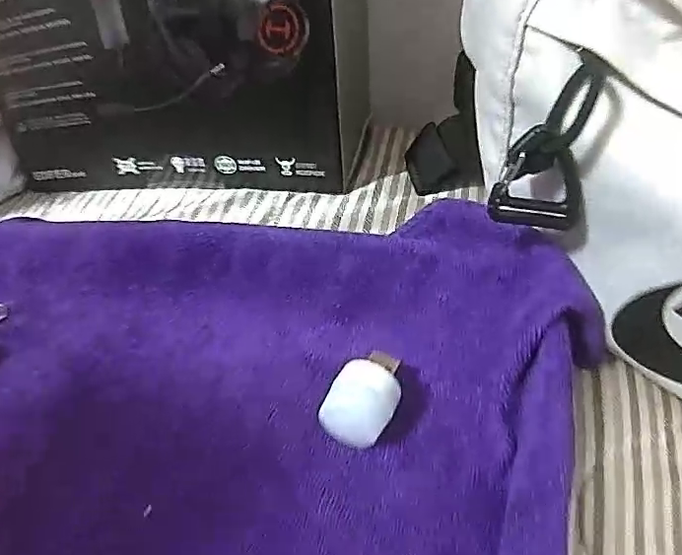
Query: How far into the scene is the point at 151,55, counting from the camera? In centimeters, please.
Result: 29.3 centimeters
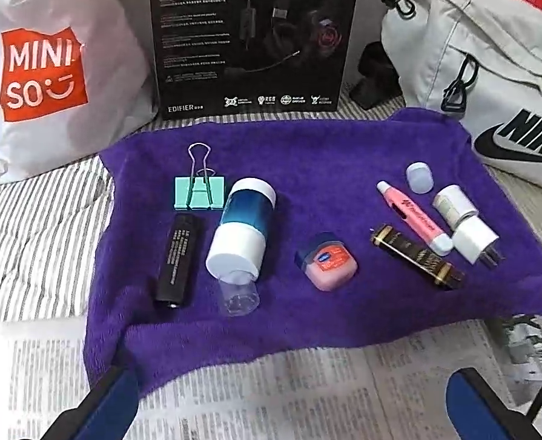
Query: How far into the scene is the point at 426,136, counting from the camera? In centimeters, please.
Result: 36.1 centimeters
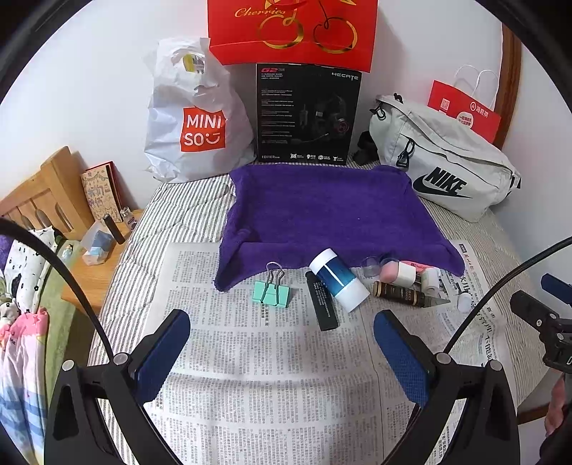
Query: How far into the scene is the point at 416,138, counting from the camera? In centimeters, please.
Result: 35.0 centimeters
